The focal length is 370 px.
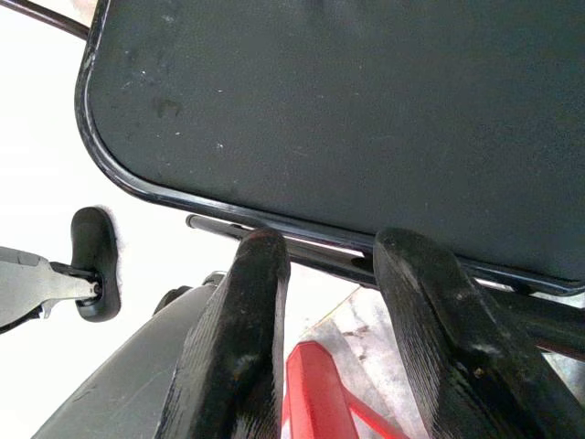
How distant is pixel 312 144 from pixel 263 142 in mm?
31

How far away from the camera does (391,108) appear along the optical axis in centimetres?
23.7

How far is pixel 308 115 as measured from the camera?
0.766 feet

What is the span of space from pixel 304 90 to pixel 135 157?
0.373 feet

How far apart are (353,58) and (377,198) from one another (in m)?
0.090

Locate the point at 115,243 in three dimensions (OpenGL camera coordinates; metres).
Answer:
(-0.308, -0.049, -0.638)

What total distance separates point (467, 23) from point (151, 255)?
573mm

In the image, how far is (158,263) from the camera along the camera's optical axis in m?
0.641

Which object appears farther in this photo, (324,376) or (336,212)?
(324,376)

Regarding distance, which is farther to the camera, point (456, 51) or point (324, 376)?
point (324, 376)

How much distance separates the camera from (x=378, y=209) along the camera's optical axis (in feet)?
0.784

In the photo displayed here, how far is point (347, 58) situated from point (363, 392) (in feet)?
2.070

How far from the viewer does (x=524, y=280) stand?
9.70 inches

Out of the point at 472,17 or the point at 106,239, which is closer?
the point at 472,17

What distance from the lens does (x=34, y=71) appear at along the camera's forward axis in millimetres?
636

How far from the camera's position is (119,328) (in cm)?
63.8

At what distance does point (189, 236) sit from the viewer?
0.644 meters

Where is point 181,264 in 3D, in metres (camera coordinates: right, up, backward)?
(-0.195, -0.086, -0.643)

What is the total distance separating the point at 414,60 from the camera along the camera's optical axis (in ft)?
0.779

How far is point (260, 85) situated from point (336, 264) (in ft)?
0.485

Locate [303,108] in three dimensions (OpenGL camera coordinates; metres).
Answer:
(0.006, 0.068, -0.233)
